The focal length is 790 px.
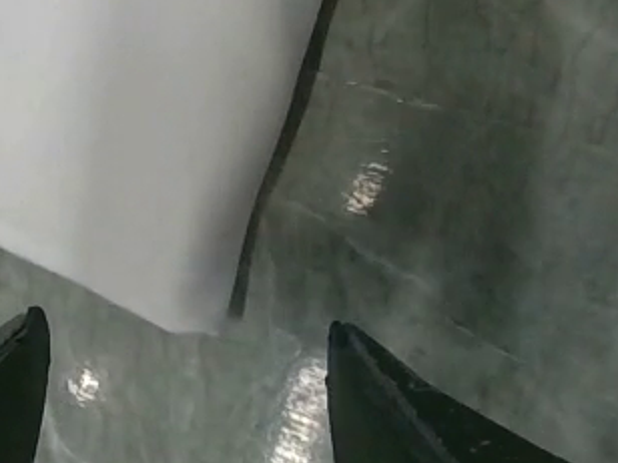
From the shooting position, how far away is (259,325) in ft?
0.690

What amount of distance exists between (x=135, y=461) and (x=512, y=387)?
10.8 centimetres

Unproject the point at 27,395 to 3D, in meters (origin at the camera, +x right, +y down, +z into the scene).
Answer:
(-0.048, 0.028, 0.130)

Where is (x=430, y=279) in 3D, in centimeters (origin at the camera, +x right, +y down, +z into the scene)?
(2.9, 1.2, 19.7)

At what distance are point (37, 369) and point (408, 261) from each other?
96 mm

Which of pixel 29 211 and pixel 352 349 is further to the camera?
pixel 29 211

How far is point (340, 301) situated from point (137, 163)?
0.207 ft

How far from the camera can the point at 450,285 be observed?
0.196 m

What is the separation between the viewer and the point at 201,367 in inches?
8.50

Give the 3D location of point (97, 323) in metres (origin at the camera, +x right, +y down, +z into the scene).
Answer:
(-0.062, 0.027, 0.224)

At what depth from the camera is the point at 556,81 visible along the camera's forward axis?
0.185 m

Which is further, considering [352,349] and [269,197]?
[269,197]

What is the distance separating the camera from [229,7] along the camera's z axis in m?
0.192

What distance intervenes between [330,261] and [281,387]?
0.037 meters

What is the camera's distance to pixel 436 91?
0.192 m

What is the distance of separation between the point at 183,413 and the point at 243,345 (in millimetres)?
28

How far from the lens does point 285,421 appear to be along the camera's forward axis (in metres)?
0.211

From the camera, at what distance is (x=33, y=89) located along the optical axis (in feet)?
0.675

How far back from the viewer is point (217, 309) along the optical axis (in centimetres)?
20.3
